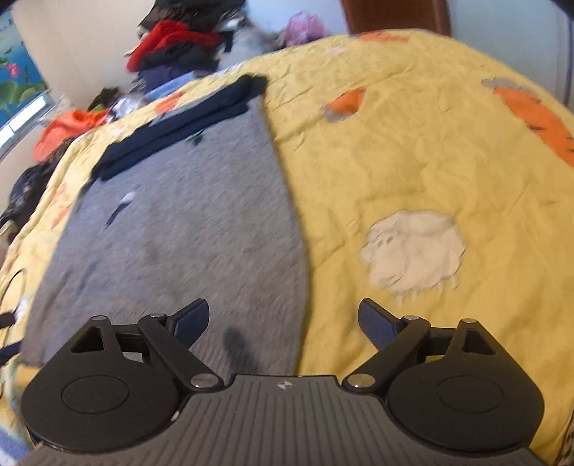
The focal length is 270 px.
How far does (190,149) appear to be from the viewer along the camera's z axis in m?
0.35

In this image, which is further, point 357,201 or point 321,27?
point 321,27

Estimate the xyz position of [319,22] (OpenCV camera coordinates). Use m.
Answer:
(0.276, -1.699, 1.547)

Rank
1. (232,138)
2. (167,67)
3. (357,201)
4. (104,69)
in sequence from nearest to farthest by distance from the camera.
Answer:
(357,201), (232,138), (167,67), (104,69)

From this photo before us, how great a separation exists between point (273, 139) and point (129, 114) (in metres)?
0.72

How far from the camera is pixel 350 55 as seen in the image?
0.44m

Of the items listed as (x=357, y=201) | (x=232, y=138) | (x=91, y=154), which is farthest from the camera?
(x=91, y=154)

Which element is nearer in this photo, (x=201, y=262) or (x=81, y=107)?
(x=201, y=262)

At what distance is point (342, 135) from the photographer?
0.857ft

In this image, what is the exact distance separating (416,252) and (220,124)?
33.6cm

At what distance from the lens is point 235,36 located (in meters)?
1.46

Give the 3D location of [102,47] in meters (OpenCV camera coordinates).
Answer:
(-1.807, -1.924, 1.655)

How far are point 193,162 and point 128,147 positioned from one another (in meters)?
0.23

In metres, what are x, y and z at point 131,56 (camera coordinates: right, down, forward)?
(-1.099, -1.334, 1.353)

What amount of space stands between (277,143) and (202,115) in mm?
210

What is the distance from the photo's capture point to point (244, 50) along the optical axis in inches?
58.09

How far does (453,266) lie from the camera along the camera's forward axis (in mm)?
142

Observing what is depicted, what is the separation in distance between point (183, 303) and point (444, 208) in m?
0.20

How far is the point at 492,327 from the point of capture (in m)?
0.11

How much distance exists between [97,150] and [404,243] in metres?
0.78

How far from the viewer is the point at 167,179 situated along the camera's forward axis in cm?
31.7

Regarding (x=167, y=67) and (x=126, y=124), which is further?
(x=167, y=67)

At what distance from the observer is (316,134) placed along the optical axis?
10.86 inches
